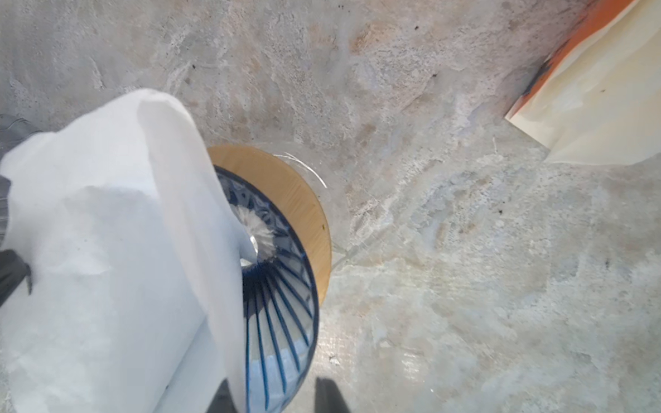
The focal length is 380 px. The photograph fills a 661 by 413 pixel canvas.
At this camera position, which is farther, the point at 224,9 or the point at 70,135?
the point at 224,9

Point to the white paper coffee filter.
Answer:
(106, 268)

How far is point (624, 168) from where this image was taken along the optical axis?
11.26 inches

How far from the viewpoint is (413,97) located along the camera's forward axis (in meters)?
0.281

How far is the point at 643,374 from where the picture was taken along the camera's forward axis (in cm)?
31.1

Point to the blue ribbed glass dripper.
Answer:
(279, 314)

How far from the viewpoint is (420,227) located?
0.976 ft

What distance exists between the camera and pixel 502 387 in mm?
317

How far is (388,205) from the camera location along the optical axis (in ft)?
0.968

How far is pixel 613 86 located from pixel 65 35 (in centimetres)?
37.4

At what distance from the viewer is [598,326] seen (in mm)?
306

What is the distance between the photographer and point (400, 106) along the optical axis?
282 mm

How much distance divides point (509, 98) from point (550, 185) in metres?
0.065

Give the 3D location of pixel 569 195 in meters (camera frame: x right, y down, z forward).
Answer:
(0.164, -0.009, 0.291)

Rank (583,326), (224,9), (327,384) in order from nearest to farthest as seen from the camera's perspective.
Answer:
(327,384)
(224,9)
(583,326)

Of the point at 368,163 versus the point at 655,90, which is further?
the point at 368,163

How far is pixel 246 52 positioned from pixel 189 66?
0.157ft

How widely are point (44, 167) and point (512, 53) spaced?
286 mm

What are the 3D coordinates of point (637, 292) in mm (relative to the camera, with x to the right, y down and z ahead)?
(211, 55, 301)
